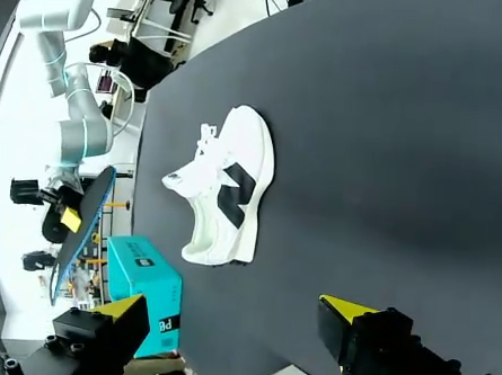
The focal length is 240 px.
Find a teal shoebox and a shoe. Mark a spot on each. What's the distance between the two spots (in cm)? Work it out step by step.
Teal shoebox: pixel (139, 270), depth ~ 63.9 cm
Shoe: pixel (227, 178), depth ~ 38.2 cm
Difference in the image plane ~ 34.8 cm
Depth difference = 63.9 - 38.2 = 25.7 cm
Straight-line distance = sqrt(difference in the image plane**2 + depth difference**2) = sqrt(34.8**2 + 25.7**2) = 43.3 cm
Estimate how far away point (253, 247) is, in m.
0.42
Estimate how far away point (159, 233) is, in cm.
80.5
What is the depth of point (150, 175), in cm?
90.7
